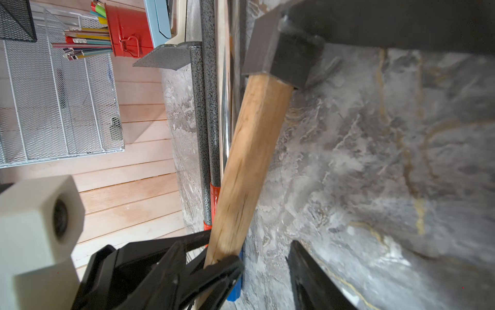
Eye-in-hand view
The estimated width of the long wooden handle is 0.024 m.
The long wooden handle lies at roughly 0.088 m from the camera.
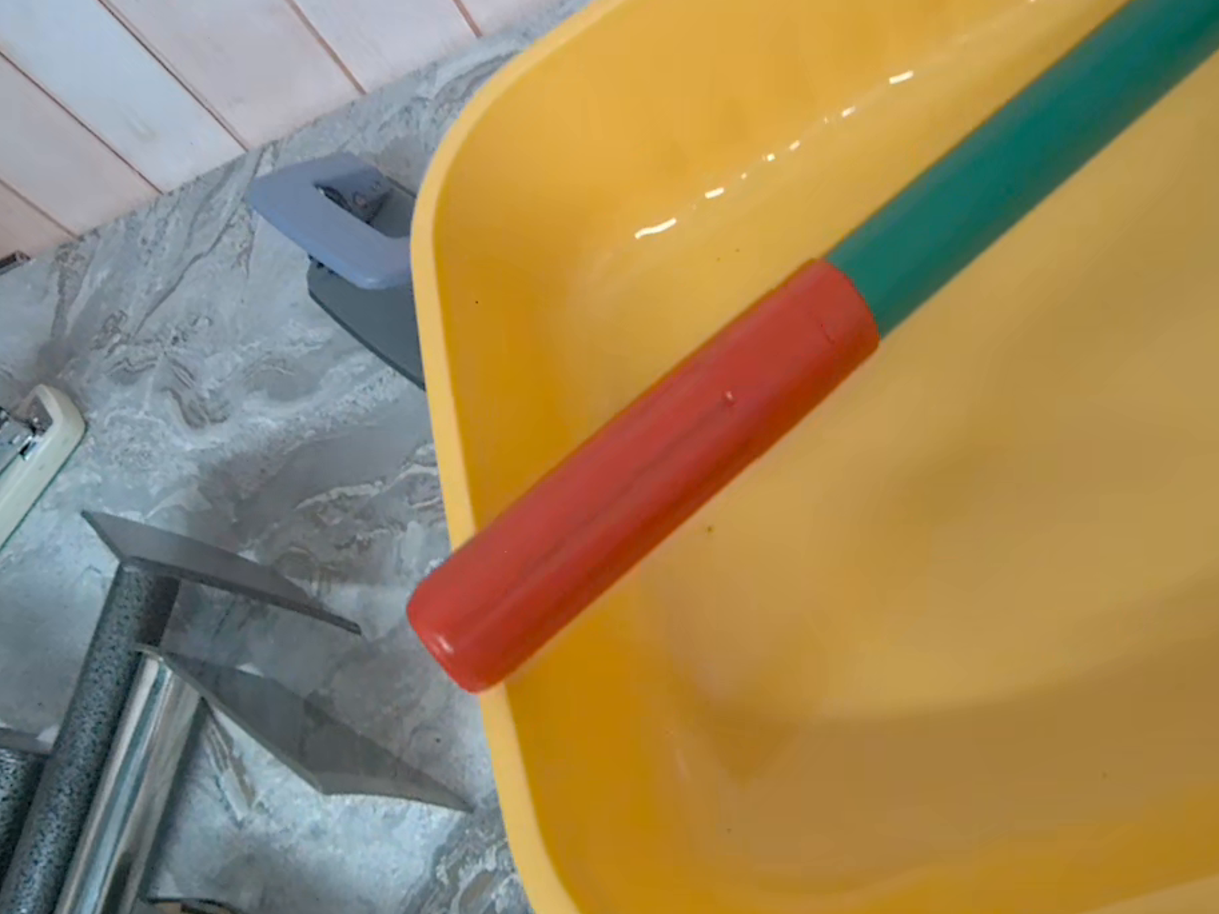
The estimated width of the red handle seen at (666,452) is 0.024 m.
The red handle seen at (666,452) lies at roughly 0.181 m from the camera.
